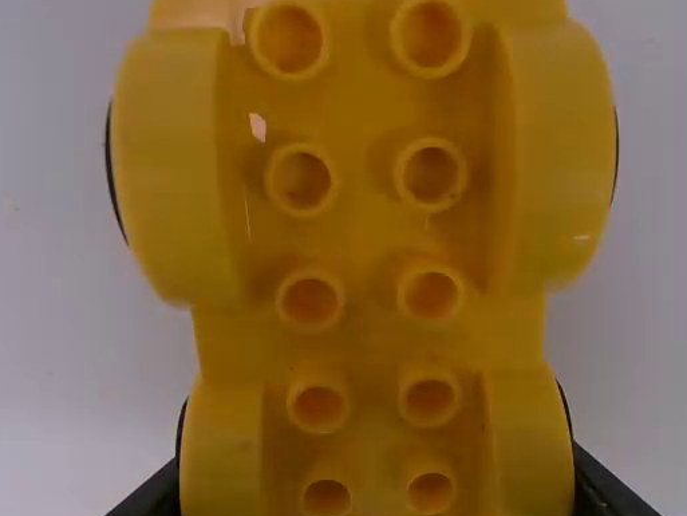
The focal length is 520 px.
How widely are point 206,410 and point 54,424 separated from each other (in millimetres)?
96

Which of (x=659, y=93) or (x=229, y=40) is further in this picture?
(x=659, y=93)

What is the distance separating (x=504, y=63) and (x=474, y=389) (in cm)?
4.6

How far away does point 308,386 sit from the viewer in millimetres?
75

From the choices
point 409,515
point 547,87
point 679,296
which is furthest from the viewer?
point 679,296

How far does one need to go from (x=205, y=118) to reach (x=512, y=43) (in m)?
0.038

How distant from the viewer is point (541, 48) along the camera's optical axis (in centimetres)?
6.3

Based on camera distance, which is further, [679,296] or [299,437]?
[679,296]

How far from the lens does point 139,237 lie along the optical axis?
6.4 cm

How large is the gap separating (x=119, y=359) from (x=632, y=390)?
0.125 meters

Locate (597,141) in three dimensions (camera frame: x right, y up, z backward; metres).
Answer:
(0.030, 0.014, -0.061)

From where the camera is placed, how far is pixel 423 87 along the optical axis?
6.8cm

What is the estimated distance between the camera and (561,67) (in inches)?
2.46

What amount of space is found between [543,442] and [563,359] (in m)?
0.049

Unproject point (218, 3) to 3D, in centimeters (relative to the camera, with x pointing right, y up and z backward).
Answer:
(-1.7, 3.4, -7.3)

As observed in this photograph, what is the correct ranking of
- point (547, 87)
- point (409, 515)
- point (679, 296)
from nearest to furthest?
point (547, 87), point (409, 515), point (679, 296)

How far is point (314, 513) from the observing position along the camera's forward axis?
0.259 feet

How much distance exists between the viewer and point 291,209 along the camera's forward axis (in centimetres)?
6.8

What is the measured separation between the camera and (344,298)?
7.4cm

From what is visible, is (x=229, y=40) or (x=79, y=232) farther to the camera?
(x=79, y=232)

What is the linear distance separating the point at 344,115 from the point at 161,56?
23 mm

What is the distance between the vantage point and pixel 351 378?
0.078 meters

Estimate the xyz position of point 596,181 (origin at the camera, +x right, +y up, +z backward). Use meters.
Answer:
(0.031, 0.009, -0.062)
